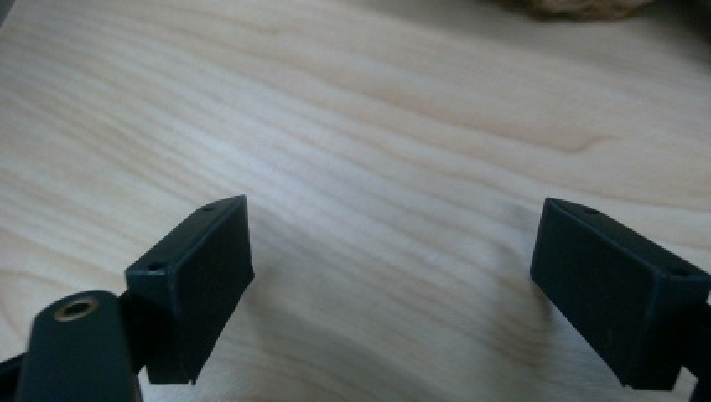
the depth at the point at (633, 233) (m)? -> 0.07 meters
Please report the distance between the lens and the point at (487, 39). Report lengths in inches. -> 6 inches
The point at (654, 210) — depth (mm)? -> 112 millimeters
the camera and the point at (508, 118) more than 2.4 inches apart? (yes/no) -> yes
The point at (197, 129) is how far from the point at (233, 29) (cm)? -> 6 centimeters
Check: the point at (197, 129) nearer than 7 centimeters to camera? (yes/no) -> no
